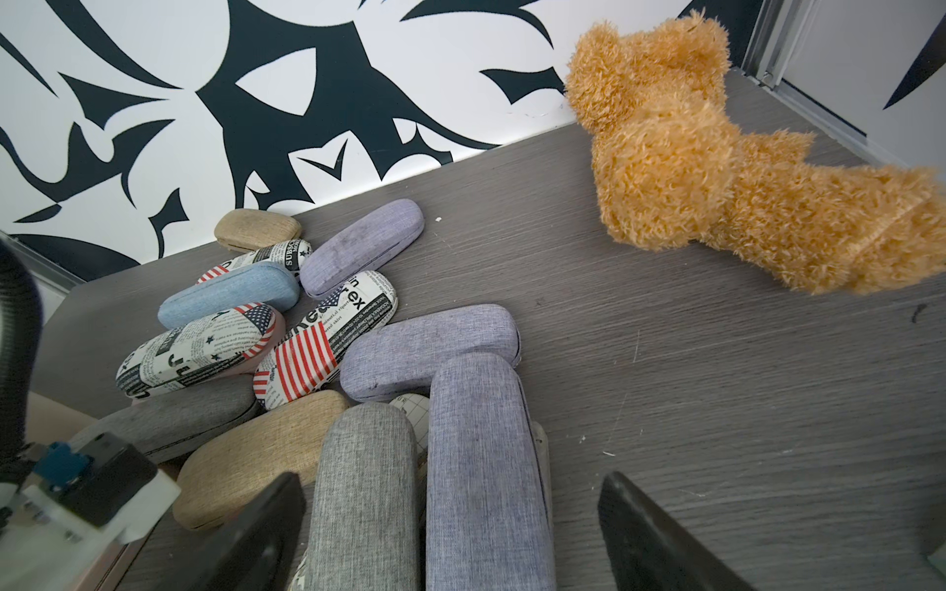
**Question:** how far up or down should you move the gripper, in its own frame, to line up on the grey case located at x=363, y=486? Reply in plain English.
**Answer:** For the arm to point straight at the grey case located at x=363, y=486, its up/down shift in the gripper frame is 84 millimetres down.

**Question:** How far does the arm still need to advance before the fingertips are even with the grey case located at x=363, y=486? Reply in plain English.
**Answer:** Ignoring sideways offset, the grey case located at x=363, y=486 is ahead of the fingertips along the gripper's pointing direction by 60 millimetres.

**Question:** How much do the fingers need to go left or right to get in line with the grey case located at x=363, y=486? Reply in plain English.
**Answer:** The horizontal offset in the image from the tool tip to the grey case located at x=363, y=486 is 53 millimetres to the left.

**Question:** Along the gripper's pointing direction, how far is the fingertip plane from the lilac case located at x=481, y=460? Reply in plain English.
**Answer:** To be level with the lilac case located at x=481, y=460, the gripper must still advance 64 millimetres.

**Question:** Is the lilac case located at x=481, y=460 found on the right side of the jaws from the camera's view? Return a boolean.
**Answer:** True

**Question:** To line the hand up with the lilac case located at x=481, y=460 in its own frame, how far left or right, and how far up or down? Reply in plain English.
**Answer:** In the gripper's frame, pointing the fingers straight at the lilac case located at x=481, y=460 calls for a shift of 13 millimetres to the right and 68 millimetres down.

